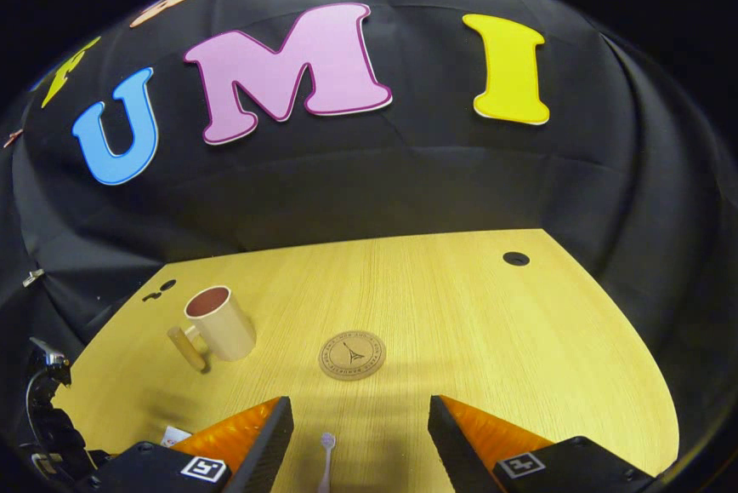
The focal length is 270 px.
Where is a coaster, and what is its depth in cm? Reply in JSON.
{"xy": [352, 353], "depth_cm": 33.8}
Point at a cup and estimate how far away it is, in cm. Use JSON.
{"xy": [220, 321], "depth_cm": 33.2}
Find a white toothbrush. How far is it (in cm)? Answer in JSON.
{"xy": [326, 438], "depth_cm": 24.0}
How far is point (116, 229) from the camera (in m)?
0.585
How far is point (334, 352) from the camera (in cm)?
34.6
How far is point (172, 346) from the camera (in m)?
0.410
